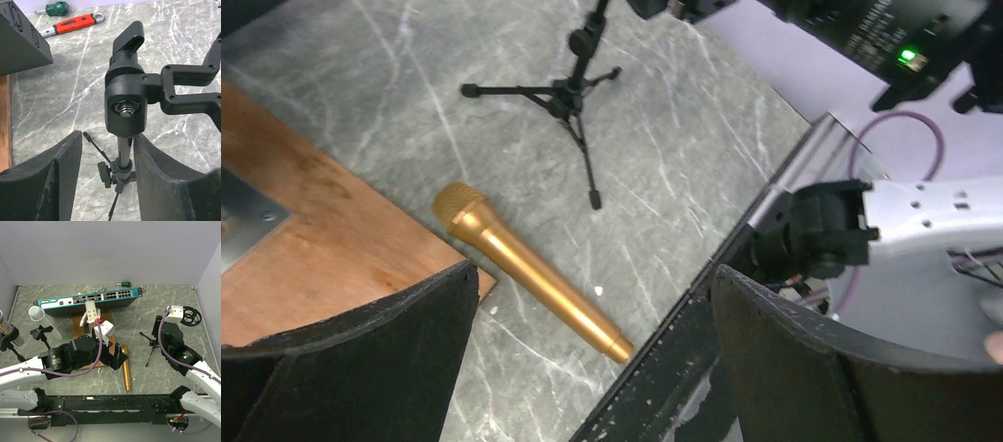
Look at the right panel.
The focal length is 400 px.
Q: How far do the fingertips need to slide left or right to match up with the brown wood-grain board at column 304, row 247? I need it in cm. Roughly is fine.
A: left by 26 centimeters
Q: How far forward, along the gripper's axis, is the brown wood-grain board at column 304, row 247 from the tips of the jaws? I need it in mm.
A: about 112 millimeters
